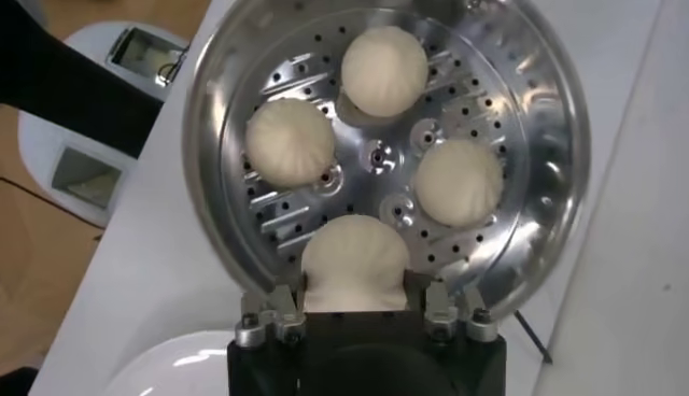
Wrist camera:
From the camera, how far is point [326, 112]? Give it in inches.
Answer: 12.9 in.
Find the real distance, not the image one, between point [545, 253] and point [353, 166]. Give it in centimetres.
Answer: 17.1 cm.
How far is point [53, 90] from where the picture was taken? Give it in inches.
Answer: 28.5 in.
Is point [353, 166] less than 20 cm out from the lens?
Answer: No.
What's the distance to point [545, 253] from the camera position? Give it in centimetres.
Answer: 26.8 cm.
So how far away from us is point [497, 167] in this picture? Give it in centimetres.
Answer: 29.5 cm.
